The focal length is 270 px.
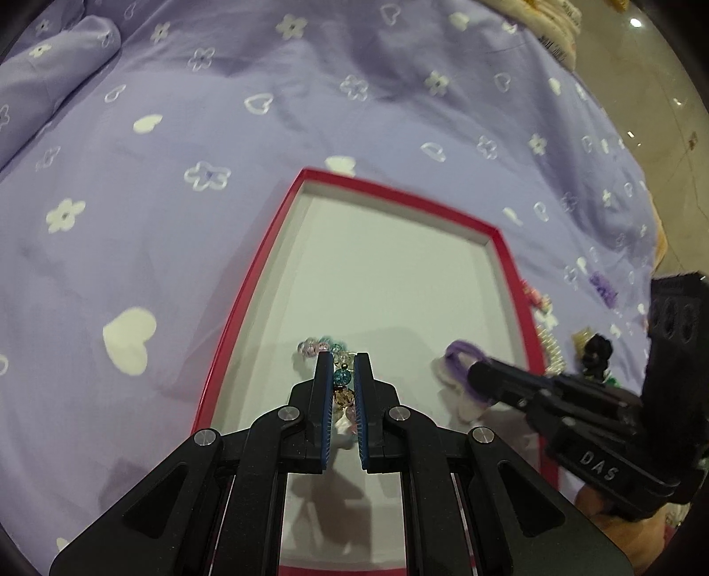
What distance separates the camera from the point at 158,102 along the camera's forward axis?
9.01 inches

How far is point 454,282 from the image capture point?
224 mm

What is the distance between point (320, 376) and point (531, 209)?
1.487ft

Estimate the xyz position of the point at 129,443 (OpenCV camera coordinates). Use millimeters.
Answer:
(-107, 77, 90)

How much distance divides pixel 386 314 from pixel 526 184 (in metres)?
0.426

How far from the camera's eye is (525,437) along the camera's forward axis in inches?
5.81

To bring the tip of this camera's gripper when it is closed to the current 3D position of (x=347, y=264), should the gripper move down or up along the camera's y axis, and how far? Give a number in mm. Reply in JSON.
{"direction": "up", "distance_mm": 55}

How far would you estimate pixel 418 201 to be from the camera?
0.814 ft

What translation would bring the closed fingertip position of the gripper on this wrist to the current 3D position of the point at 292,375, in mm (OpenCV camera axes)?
(-28, 12, 16)

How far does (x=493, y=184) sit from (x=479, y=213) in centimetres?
10.3

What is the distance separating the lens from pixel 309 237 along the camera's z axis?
8.42 inches

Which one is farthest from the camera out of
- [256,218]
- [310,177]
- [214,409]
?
[310,177]

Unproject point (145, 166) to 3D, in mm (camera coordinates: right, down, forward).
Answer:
(-183, -116, 186)

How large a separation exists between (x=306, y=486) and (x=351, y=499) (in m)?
0.024

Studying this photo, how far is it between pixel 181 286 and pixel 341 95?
1.065 feet

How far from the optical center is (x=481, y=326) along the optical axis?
0.665ft

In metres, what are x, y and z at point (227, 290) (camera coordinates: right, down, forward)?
(-0.070, -0.001, 0.159)

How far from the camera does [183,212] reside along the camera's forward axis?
0.177 meters

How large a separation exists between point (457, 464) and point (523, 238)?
1.111ft

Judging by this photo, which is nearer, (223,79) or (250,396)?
(250,396)

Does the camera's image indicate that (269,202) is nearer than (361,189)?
Yes

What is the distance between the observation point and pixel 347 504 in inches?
4.30

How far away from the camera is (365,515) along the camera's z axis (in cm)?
10.7

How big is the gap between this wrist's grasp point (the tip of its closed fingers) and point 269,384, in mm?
44

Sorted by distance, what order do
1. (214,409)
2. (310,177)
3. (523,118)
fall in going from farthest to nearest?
(523,118) → (310,177) → (214,409)

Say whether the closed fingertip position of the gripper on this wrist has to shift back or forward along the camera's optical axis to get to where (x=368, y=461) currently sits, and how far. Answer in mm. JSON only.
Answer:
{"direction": "back", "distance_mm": 66}

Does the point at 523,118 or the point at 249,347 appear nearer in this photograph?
the point at 249,347
